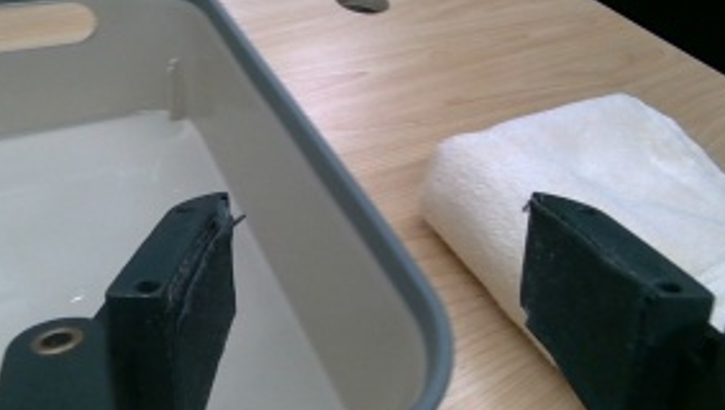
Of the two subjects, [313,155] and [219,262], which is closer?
[219,262]

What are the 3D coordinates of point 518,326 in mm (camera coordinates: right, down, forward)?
(74, 59, 274)

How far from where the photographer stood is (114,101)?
1.030 feet

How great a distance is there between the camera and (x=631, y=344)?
0.247ft

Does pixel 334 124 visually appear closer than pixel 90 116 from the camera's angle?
No

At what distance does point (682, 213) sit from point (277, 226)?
0.635ft

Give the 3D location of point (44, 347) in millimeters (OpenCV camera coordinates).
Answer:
(-38, 17, 63)

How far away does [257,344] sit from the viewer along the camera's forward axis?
238mm

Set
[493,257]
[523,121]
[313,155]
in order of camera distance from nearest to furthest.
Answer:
[313,155], [493,257], [523,121]

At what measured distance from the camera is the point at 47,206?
0.27 m

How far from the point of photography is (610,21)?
55.0 centimetres

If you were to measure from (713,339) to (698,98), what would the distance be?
18.34 inches

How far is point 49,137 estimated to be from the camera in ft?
0.99

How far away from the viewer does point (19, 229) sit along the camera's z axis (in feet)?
0.84

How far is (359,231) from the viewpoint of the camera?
187 mm

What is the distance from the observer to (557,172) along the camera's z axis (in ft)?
0.89

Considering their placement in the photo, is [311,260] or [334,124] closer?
[311,260]

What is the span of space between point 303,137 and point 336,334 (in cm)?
7.8

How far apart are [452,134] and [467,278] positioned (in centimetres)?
12.1

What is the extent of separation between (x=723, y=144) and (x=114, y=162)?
0.42 meters

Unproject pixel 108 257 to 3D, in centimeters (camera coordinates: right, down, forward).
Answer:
(-12.0, 2.5, 25.4)

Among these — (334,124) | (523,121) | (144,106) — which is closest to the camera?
(523,121)

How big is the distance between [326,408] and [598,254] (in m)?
0.17
